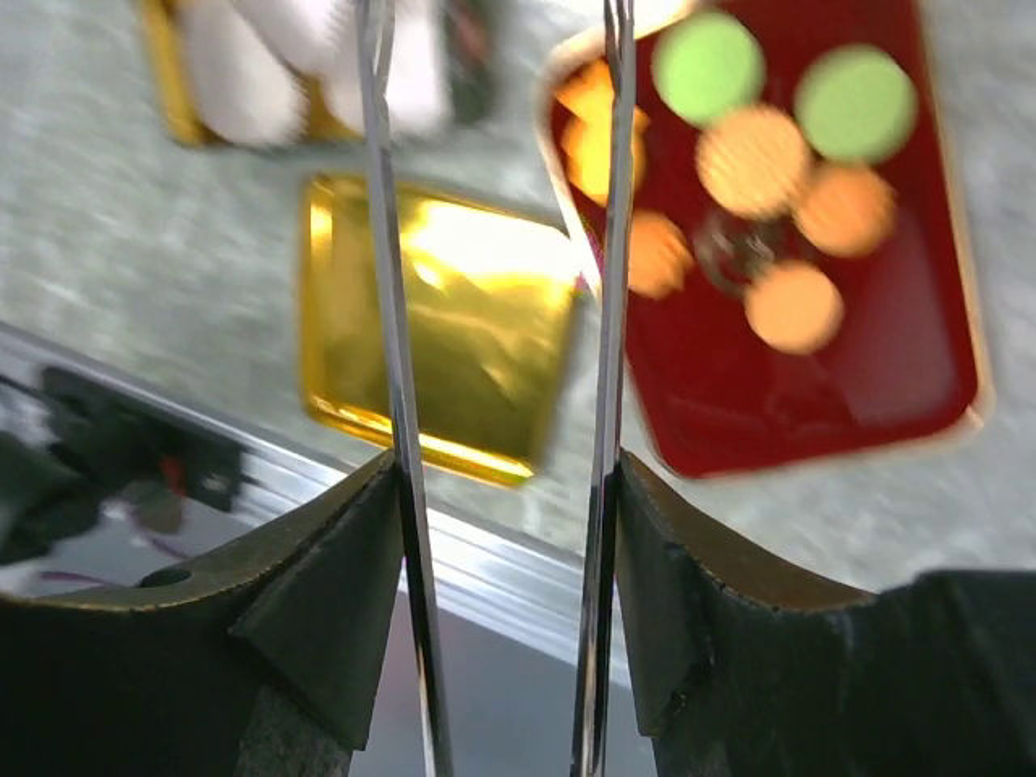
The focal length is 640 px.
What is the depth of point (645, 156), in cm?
31.9
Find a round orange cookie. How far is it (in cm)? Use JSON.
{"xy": [793, 306], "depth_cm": 32.1}
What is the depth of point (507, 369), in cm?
39.8
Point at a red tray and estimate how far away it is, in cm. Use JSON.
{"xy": [732, 405], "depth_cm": 36.1}
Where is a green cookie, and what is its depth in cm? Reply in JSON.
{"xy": [706, 65], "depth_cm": 29.1}
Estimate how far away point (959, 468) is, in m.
0.339
